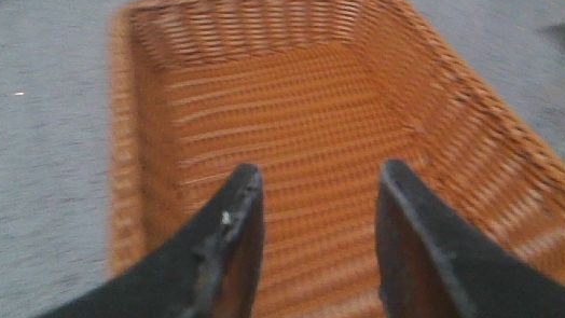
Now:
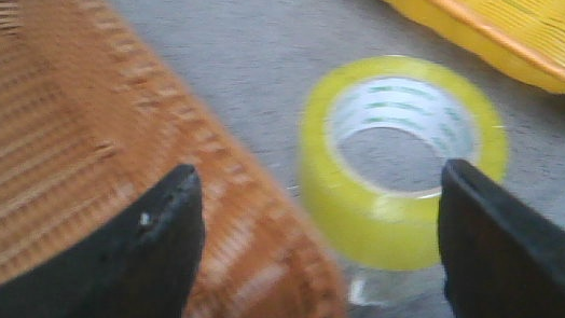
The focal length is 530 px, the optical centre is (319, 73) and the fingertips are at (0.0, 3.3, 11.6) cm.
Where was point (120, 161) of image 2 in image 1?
[419, 140]
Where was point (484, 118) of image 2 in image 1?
out of view
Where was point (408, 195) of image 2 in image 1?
out of view
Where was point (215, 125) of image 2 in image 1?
[518, 120]
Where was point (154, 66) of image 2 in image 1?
[469, 74]
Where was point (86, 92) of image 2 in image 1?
[403, 87]
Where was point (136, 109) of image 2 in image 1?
[449, 101]
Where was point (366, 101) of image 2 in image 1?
out of view
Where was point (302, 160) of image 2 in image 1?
out of view
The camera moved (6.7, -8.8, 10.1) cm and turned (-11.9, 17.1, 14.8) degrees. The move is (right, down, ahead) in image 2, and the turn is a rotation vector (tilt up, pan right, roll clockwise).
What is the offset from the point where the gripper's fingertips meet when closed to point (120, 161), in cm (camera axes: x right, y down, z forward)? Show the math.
Same point in image 1: (419, 140)
Lens distortion: small
Corrected for the turn = (419, 140) rotated by (11.9, -17.1, -14.8) degrees = (260, 23)
Disparity in x = 260 − 120 = 140 px
Pixels from centre = 260 − 319 = -59 px
Depth = (focal length × move right − pixels from centre × move ahead) / disparity = (530 × 6.7 − (-59) × 10.1) / 140 = (3551 − (-595.9)) / 140 = 4146.9 / 140 = 29.6 cm
Right of the camera = (x − centre x) × depth / focal length = (120 − 319) × 29.6 / 530 = -11.1 cm
Down from the camera = (y − centre y) × depth / focal length = (161 − 73) × 29.6 / 530 = 4.9 cm
From the fingertips = (right, down, depth) − fingertips = (-11.1, 4.9, 29.6) − (0.0, 3.3, 11.6) = (-11.1, 1.6, 18.0) cm
Would closing now pinch that exact spot? no
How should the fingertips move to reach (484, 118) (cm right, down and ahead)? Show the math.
Same point in image 1: out of view, so can't triangulate
Depth by eye ≈ 29.3 cm
Right of the camera = (x − centre x) × depth / focal length = (484 − 319) × 29.3 / 530 = 9.1 cm
Down from the camera = (y − centre y) × depth / focal length = (118 − 73) × 29.3 / 530 = 2.5 cm
From the fingertips = (right, down, depth) − fingertips = (9.1, 2.5, 29.3) − (0.0, 3.3, 11.6) = (9.1, -0.8, 17.7) cm
Would closing now pinch that exact spot? no
